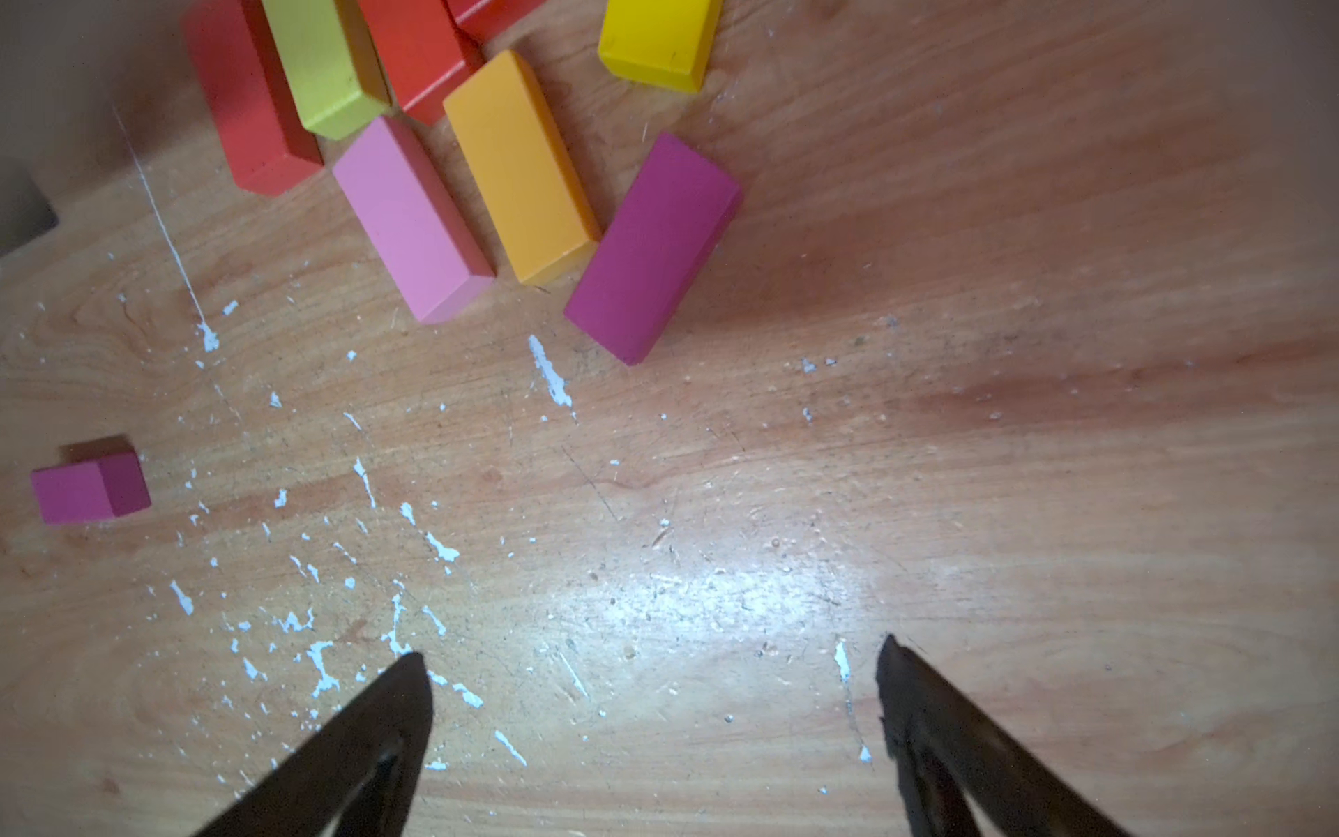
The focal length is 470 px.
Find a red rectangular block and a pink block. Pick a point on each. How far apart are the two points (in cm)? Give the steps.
Red rectangular block: pixel (272, 149), depth ≈ 17.6 cm
Pink block: pixel (388, 178), depth ≈ 16.5 cm
Difference across the image ≈ 5.3 cm
Depth difference = 17.6 − 16.5 = 1.1 cm
Total distance = √(difference across the image² + depth difference²) = √(5.3² + 1.1²) = 5.4 cm
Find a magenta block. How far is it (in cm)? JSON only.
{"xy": [100, 489], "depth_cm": 23.6}
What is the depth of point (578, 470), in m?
0.18
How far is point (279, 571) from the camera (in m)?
0.23
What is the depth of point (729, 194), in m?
0.14
